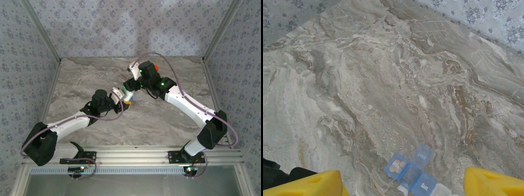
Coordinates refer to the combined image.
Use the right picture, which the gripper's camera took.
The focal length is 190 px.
Question: Along the approach vector, what's the offset from the TCP to the pill box @ column 425, row 182? Reply in plain English.
Answer: Roughly 161 mm ahead of the tips.

Question: The pill box @ column 425, row 182 — how much sideways and how much up or down to line up? Reply in plain English.
Answer: That's 40 mm to the right and 176 mm down.

